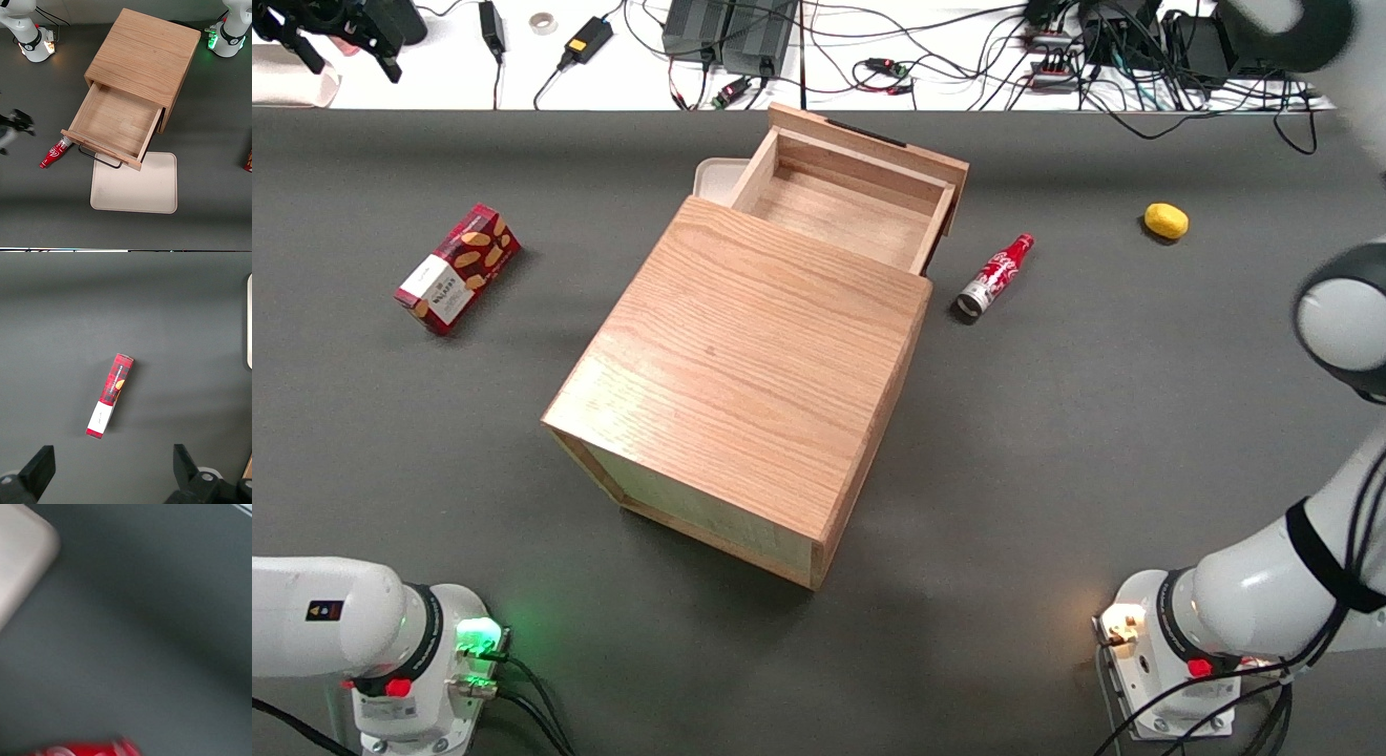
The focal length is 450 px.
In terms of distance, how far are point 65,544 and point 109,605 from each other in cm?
10.2

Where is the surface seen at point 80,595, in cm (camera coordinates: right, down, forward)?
(-6.3, -4.6, 59.8)

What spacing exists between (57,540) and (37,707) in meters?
0.226

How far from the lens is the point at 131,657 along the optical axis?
601 mm

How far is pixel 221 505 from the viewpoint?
63.0cm

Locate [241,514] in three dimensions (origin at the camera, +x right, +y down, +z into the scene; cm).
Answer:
(14.9, -15.2, 63.2)

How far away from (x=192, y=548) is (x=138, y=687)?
0.653 ft

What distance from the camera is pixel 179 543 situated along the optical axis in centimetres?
62.0

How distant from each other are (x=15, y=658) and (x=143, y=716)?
187 millimetres

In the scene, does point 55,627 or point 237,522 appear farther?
point 237,522

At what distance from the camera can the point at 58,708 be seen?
58.4cm

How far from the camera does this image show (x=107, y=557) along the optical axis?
0.606 m

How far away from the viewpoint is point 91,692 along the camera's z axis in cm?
59.1

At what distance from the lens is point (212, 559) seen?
624 mm

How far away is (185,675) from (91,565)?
194 millimetres

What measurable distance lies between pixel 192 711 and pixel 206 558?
0.670ft

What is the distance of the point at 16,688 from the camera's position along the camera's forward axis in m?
0.579

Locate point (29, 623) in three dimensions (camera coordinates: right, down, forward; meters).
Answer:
(-0.130, -0.009, 0.587)

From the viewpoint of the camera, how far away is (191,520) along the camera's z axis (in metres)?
0.623
